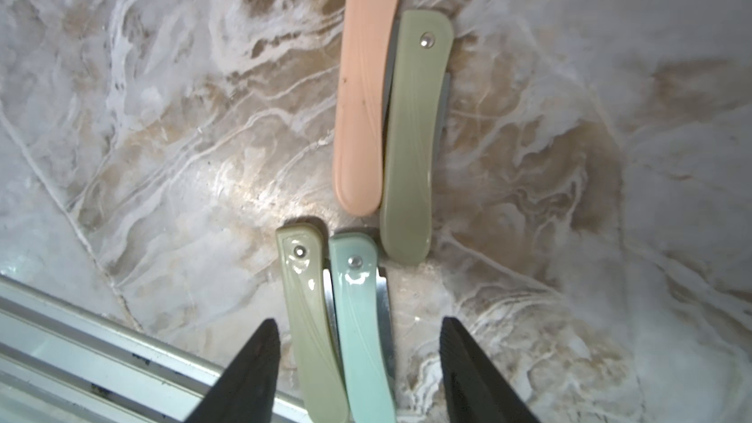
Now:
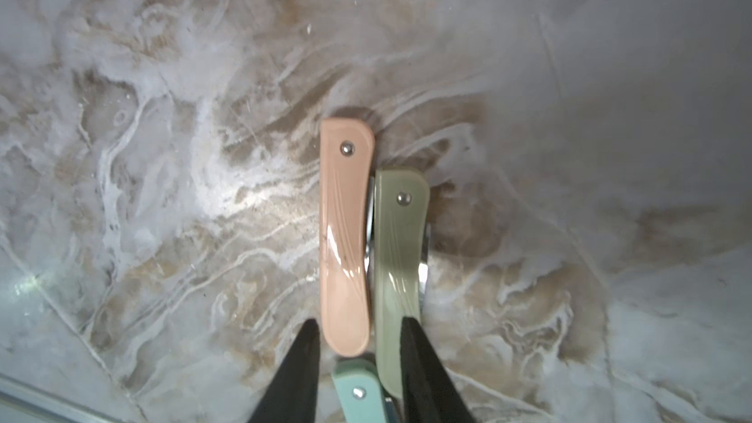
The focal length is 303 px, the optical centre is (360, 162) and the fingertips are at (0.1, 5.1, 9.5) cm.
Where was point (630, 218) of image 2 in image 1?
[646, 71]
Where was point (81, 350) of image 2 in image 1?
[66, 231]
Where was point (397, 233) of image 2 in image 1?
[417, 79]
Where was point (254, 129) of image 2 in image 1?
out of view
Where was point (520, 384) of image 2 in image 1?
[532, 259]
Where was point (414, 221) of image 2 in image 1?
[435, 65]
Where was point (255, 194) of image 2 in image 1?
[273, 48]
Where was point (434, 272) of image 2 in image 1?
[450, 134]
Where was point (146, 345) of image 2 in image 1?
[138, 223]
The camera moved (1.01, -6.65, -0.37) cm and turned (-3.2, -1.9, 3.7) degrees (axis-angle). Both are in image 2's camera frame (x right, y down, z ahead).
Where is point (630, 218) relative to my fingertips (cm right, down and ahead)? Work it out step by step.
Same point in image 1: (646, 71)
Lens distortion: small
Corrected for the turn = (646, 71) rotated by (3.2, 1.9, -3.7) degrees = (664, 29)
Parallax in y = 29 - 218 = -189 px
Pixels from centre = 29 - 162 = -133 px
Depth = (focal length * move down - pixels from centre * move ahead) / parallax = (303 * (-6.65) - (-133) * (-0.37)) / (-189) = (-2014.95 - 49.21) / (-189) = -2064.16 / (-189) = 10.9 cm
Right of the camera = (x - centre x) * depth / focal length = (630 - 360) * 10.9 / 303 = 9.7 cm
Down from the camera = (y - centre y) * depth / focal length = (218 - 162) * 10.9 / 303 = 2.0 cm
From the fingertips = (right, down, depth) - fingertips = (9.7, 2.0, 10.9) - (0.1, 5.1, 9.5) = (9.6, -3.1, 1.4) cm
Between the fingers? no
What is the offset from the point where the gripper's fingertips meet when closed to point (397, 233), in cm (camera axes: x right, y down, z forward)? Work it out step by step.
Same point in image 1: (417, 79)
Lens distortion: small
Corrected for the turn = (417, 79) rotated by (3.2, 1.9, -3.7) degrees = (422, 56)
Parallax in y = 56 - 233 = -177 px
Pixels from centre = 56 - 162 = -106 px
Depth = (focal length * move down - pixels from centre * move ahead) / parallax = (303 * (-6.65) - (-106) * (-0.37)) / (-177) = (-2014.95 - 39.22) / (-177) = -2054.17 / (-177) = 11.6 cm
Right of the camera: about 1.4 cm
Down from the camera: about 2.5 cm
From the fingertips = (right, down, depth) - fingertips = (1.4, 2.5, 11.6) - (0.1, 5.1, 9.5) = (1.3, -2.6, 2.1) cm
Between the fingers? no
